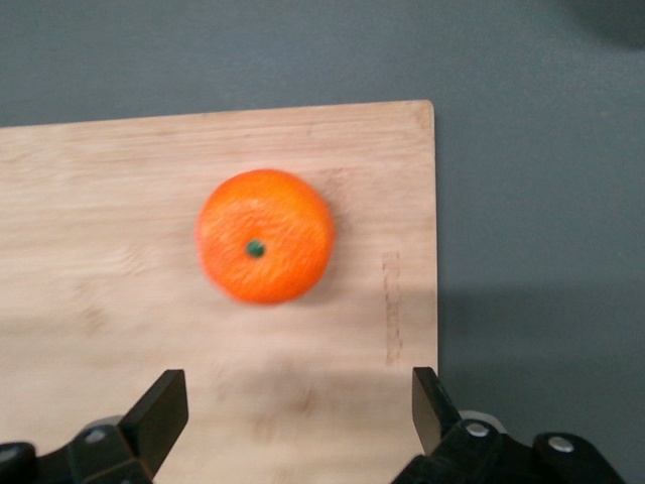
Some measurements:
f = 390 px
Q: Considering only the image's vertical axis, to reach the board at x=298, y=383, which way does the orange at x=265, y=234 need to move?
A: down
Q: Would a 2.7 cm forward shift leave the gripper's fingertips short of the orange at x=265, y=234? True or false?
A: false
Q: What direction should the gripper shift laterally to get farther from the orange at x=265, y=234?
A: right
